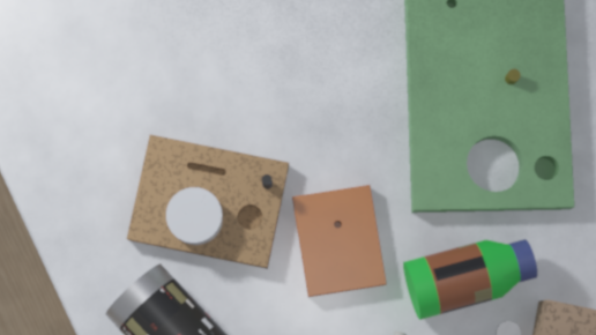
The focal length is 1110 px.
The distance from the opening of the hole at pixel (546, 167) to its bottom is 1.3 cm.
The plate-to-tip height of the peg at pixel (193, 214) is 1.9 cm.
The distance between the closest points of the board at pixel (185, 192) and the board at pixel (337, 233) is 0.7 cm.
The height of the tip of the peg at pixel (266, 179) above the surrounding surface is 2.5 cm.
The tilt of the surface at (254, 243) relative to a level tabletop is 0 deg.
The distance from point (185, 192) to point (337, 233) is 11.8 cm.
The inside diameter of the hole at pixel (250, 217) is 1.9 cm.
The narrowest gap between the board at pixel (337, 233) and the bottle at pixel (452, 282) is 1.4 cm.
